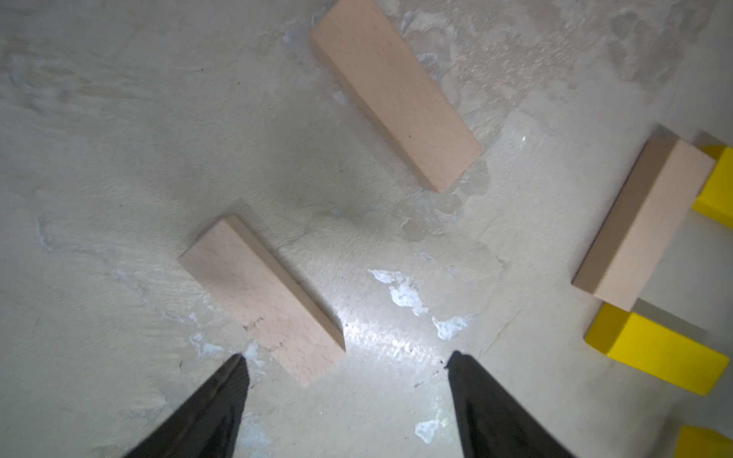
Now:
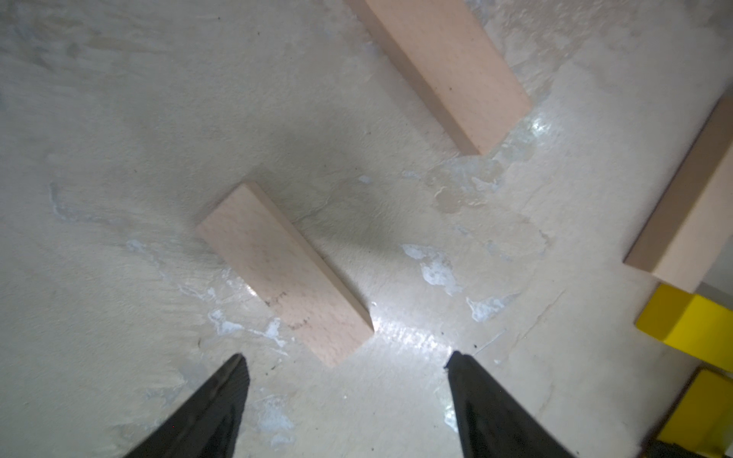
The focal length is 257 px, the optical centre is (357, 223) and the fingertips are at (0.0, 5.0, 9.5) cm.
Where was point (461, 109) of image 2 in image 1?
[420, 153]
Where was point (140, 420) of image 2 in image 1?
[121, 441]
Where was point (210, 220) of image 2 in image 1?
[192, 252]
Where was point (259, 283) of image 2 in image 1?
[238, 309]
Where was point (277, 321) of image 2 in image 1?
[255, 342]
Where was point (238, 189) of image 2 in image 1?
[219, 224]
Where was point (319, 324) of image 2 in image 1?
[294, 346]
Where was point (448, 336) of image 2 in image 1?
[416, 353]
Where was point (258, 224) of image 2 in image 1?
[237, 256]
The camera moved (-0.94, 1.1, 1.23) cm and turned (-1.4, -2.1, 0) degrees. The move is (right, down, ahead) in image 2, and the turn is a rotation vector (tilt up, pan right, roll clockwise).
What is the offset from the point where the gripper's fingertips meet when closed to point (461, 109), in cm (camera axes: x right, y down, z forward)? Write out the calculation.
In image 1: (420, 153)
Lens distortion: small
Without the rotation = (420, 153) rotated by (1.4, 2.1, 0) degrees = (431, 145)
Disparity in y = 145 - 109 = 36 px
Pixels from centre = 145 - 223 = -78 px
Depth = (focal length · move down - pixels from centre · move ahead) / disparity = (257 · 1.1 - (-78) · 1.23) / 36 = (282.7 - (-95.94)) / 36 = 378.64 / 36 = 10.5 cm
Right of the camera ≈ 4.3 cm
Down from the camera ≈ -4.4 cm
From the fingertips = (right, down, depth) - fingertips = (4.3, -4.4, 10.5) - (0.0, 5.0, 9.5) = (4.3, -9.4, 1.0) cm
If I closed now, would that point be between the fingertips? no
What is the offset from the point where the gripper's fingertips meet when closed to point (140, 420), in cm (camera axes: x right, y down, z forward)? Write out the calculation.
In image 1: (121, 441)
Lens distortion: small
Without the rotation = (121, 441) rotated by (1.4, 2.1, 0) degrees = (142, 424)
Disparity in y = 424 - 420 = 4 px, too small to triangulate
Depth by eye ≈ 13.9 cm
Right of the camera ≈ -11.8 cm
Down from the camera ≈ 10.1 cm
From the fingertips = (right, down, depth) - fingertips = (-11.8, 10.1, 13.9) - (0.0, 5.0, 9.5) = (-11.8, 5.1, 4.4) cm
If I closed now, would that point be between the fingertips? no
